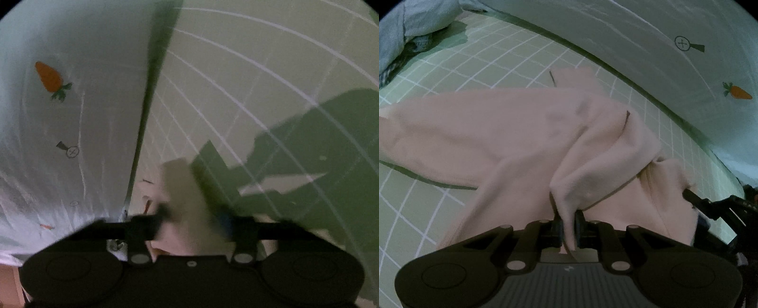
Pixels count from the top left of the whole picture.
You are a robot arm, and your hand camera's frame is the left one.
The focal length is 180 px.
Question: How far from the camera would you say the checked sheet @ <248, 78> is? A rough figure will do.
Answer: About 12 cm.

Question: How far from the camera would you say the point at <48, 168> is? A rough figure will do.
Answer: About 21 cm.

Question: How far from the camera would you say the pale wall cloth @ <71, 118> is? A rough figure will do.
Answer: About 19 cm.

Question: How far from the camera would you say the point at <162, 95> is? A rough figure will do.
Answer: About 24 cm.

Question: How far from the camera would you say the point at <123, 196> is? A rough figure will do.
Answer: About 38 cm.

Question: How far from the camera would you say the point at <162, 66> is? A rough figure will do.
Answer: About 23 cm.

